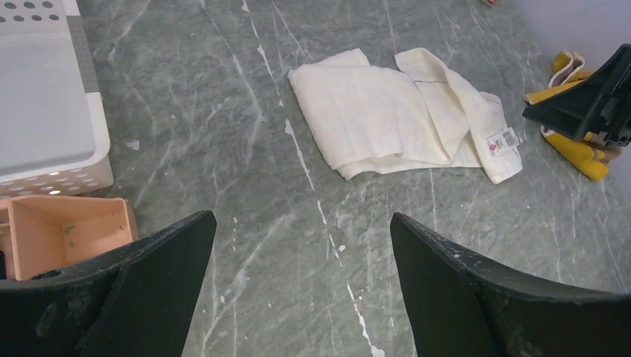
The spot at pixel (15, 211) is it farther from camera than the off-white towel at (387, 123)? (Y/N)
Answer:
N
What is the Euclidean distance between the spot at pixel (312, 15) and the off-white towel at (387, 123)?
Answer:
The estimated distance from the off-white towel at (387, 123) to the spot at pixel (312, 15) is 20.7 cm.
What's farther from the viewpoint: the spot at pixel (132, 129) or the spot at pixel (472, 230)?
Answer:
Given the spot at pixel (132, 129) and the spot at pixel (472, 230), the farther one from the lens is the spot at pixel (472, 230).
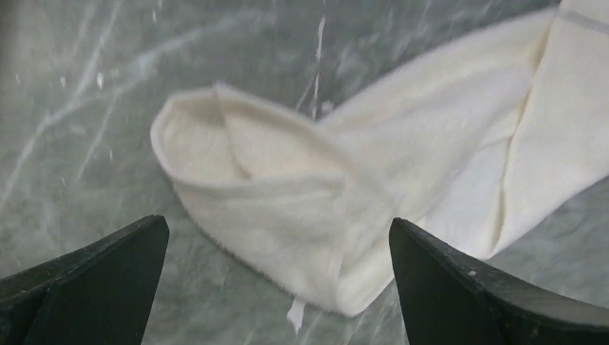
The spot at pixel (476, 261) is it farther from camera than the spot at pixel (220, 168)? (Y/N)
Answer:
N
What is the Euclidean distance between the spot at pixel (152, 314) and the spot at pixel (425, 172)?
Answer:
The estimated distance from the spot at pixel (425, 172) to the spot at pixel (152, 314) is 19.0 cm.
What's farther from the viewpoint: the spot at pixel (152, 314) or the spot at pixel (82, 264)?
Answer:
Given the spot at pixel (152, 314) and the spot at pixel (82, 264), the farther one from the lens is the spot at pixel (152, 314).
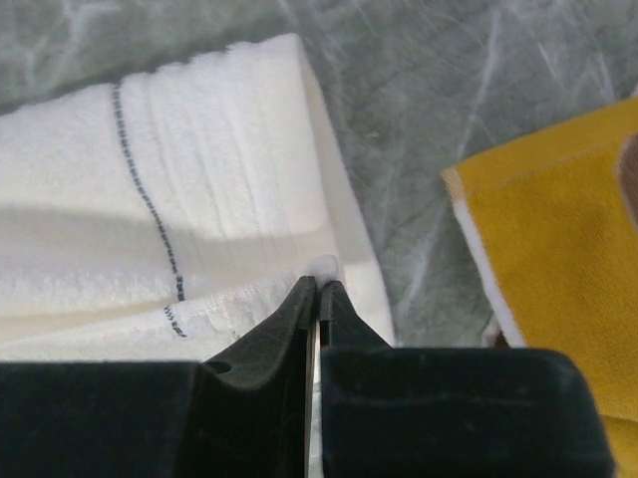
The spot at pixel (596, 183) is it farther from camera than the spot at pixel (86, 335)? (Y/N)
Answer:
N
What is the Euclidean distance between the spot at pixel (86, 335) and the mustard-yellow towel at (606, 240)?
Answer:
The estimated distance from the mustard-yellow towel at (606, 240) to the spot at pixel (86, 335) is 22.2 cm.
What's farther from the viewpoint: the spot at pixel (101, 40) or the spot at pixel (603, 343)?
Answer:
Given the spot at pixel (101, 40) and the spot at pixel (603, 343), the farther one from the lens is the spot at pixel (101, 40).
